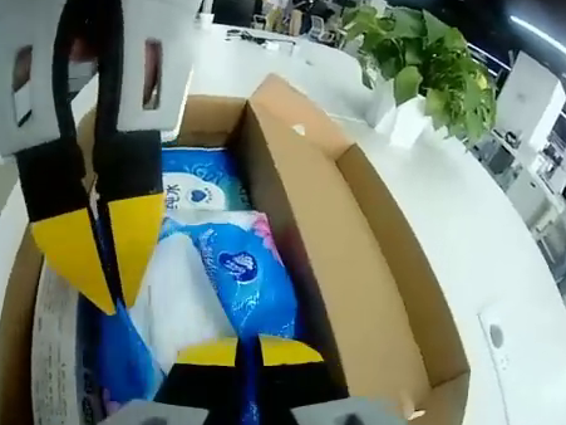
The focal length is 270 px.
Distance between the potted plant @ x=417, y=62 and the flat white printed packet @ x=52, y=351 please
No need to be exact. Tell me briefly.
Just about 23 inches.
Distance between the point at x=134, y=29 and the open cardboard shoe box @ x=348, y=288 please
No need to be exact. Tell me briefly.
Just about 6 inches.
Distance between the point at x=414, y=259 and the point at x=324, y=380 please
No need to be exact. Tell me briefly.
Just about 8 inches.
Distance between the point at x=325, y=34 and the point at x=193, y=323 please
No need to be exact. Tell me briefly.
Just about 231 inches.
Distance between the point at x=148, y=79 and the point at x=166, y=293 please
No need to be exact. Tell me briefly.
Just about 4 inches.
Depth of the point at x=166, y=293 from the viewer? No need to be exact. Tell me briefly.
Its depth is about 4 inches.
